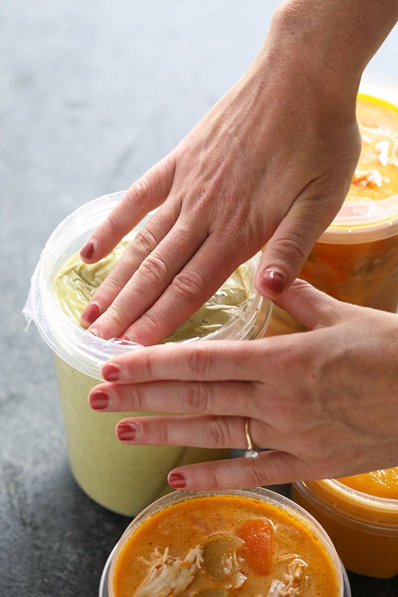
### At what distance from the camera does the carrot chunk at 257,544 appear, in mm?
538 millimeters

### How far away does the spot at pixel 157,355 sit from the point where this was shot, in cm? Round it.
49 centimeters

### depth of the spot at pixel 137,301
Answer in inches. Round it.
22 inches

